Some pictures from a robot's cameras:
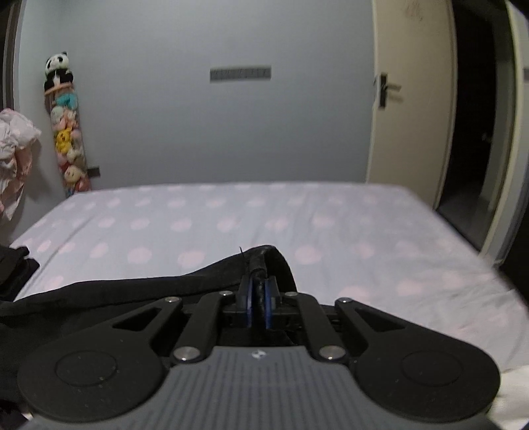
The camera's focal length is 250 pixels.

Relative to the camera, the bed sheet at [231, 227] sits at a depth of 2.3 feet.
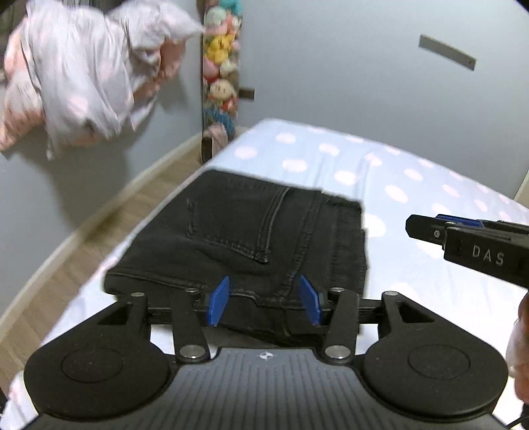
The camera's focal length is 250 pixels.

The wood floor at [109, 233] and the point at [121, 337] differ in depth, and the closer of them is the point at [121, 337].
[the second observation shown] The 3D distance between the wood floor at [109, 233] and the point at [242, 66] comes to 4.5 feet.
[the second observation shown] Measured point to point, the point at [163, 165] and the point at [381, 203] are 4.4 feet apart.
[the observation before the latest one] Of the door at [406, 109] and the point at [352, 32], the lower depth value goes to the point at [352, 32].
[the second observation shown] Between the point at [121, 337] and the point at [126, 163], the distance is 4.4 feet.
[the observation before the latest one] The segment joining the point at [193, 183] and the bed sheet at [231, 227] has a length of 3.9 feet.
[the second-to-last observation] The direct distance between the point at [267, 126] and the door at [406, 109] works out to 3.3 feet.
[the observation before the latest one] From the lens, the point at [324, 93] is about 4.7 feet away.
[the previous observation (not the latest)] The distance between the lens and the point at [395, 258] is 1.8 feet.
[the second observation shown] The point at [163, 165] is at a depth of 4.7 feet.
